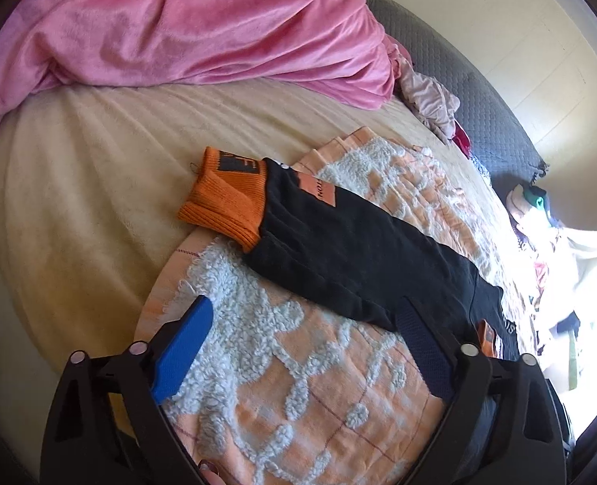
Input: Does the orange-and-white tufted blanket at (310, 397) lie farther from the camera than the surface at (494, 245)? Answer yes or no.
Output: No.
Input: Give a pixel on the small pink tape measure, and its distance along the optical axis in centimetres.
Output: No small pink tape measure in this image.
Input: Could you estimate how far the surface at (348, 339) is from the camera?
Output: 15.6 centimeters.
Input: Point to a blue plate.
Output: Not in this picture.
